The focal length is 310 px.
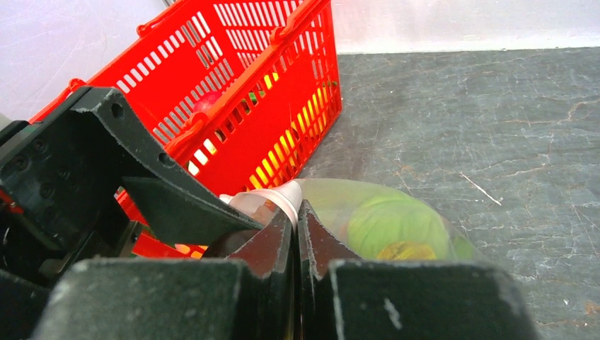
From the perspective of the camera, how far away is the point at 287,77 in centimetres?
39.6

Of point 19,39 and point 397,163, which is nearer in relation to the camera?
point 397,163

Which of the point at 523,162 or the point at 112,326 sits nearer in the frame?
the point at 112,326

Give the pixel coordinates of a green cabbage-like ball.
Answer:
[389,223]

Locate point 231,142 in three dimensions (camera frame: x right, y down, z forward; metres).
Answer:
(-0.078, -0.033, 0.352)

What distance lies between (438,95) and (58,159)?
22.01 inches

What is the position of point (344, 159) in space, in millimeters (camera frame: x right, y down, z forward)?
(78, -19, 521)

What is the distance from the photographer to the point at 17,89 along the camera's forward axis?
23.51 inches

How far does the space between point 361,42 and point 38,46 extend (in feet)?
2.212

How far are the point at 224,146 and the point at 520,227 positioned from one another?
1.208 ft

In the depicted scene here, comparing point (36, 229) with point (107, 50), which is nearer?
point (36, 229)

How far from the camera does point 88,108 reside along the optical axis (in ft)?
0.420

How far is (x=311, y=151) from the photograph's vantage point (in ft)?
1.741

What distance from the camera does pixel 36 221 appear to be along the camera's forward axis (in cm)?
11.8

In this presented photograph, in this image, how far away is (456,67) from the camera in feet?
1.872

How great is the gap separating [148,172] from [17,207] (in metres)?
0.049

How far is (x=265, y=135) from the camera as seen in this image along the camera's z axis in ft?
1.325

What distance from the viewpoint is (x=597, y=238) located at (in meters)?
0.340
